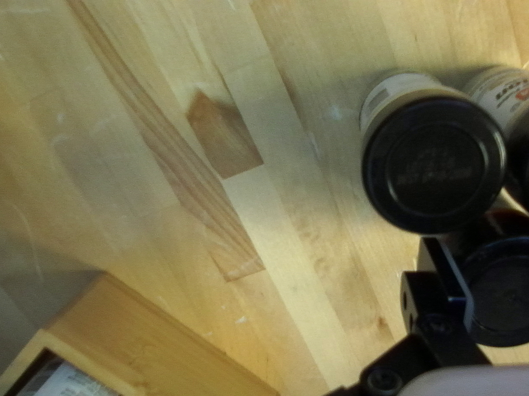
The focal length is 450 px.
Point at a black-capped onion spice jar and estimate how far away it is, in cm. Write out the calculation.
Pixel: (431, 136)
Edge pixels: (363, 155), (504, 149)
Apparent size = sqrt((504 - 363)^2 + (155 - 149)^2) = 141 px
Real size: about 4.1 cm
Distance from the camera = focal length * real size / apparent size = 450 * 4.1 / 141 = 13.1 cm
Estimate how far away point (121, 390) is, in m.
0.238
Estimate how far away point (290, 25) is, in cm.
21.9
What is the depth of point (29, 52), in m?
0.231
